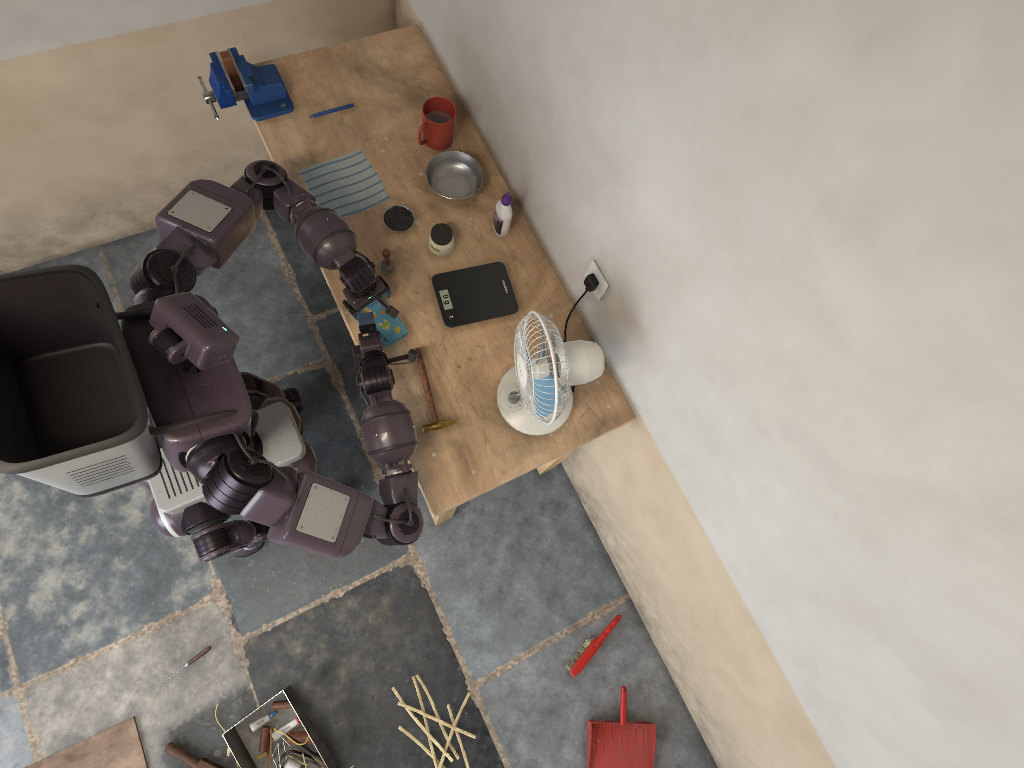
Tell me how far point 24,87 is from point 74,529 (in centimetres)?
147.4

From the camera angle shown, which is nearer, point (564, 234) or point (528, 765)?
point (564, 234)

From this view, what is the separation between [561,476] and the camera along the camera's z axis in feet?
8.161

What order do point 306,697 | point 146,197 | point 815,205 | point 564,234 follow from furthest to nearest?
point 146,197
point 306,697
point 564,234
point 815,205

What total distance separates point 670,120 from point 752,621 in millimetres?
1225

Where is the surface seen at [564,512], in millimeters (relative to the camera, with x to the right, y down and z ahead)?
(215, 526, 2443)

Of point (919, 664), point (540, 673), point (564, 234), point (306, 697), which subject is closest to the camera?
point (919, 664)

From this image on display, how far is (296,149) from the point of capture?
177.9cm

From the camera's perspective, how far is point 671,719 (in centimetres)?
225.7

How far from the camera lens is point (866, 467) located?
97.3 cm

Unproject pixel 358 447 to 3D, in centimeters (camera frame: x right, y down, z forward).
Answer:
(-61.9, 25.6, 240.3)

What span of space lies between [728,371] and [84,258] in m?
2.606

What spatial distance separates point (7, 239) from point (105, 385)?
164.8cm

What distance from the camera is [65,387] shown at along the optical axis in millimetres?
1158

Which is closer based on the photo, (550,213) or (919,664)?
(919,664)

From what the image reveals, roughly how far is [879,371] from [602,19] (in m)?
0.807

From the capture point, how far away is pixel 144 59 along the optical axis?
74.51 inches

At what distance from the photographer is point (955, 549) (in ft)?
2.881

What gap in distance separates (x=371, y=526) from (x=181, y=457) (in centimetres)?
40.9

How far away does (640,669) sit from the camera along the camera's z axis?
2296 millimetres

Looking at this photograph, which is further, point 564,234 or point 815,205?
point 564,234

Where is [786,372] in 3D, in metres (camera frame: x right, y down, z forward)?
(0.486, -0.020, 1.055)

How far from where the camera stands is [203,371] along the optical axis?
1182 mm
